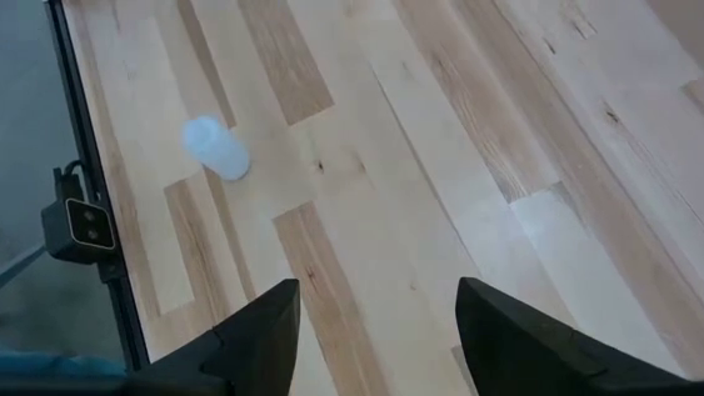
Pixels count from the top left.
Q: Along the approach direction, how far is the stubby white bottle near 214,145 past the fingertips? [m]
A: 0.217 m in the pointing direction.
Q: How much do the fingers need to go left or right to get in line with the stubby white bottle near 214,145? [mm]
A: 108 mm left, approximately.
